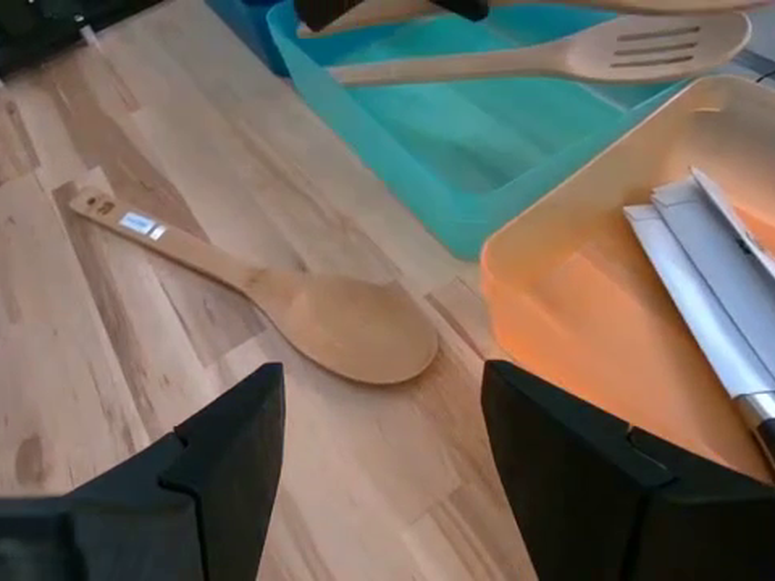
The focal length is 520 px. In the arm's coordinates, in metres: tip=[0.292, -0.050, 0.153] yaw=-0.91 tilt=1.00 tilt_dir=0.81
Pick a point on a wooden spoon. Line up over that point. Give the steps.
Wooden spoon: at (352, 321)
Where the gripper would land: (445, 534)
Offset right in the image ≈ -0.040 m
Offset up in the image ≈ 0.115 m
Image right, in the arm's axes = (cos(yaw), sin(yaw)) = (cos(-0.91), sin(-0.91)) = (0.614, -0.790)
Image up, in the arm's axes = (-sin(yaw), cos(yaw)) = (0.790, 0.614)
Move = offset right × image right + offset up × image up = -0.040 × (0.614, -0.790) + 0.115 × (0.790, 0.614) = (0.066, 0.102) m
New position = tip + move = (0.292, -0.050) + (0.066, 0.102) = (0.358, 0.052) m
Length of the move = √(0.066² + 0.102²) = 0.121 m
Already lined up (within 0.02 m)? 0.121 ≥ 0.02, so no
